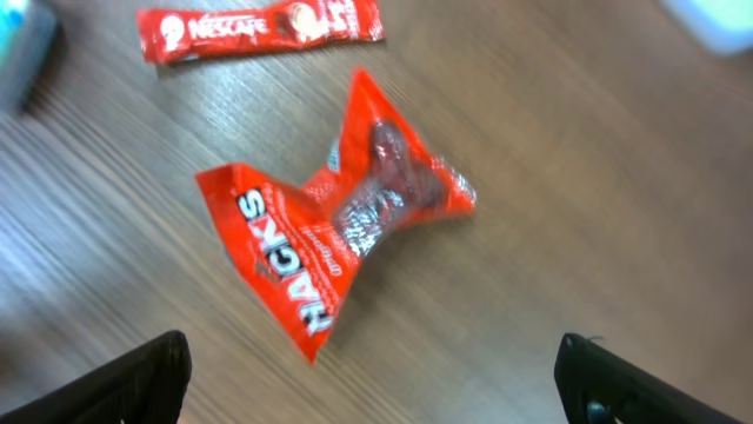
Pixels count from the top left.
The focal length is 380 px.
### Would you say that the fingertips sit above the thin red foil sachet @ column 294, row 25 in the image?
no

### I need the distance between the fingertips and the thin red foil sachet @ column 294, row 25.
227 millimeters

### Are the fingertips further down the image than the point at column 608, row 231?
yes

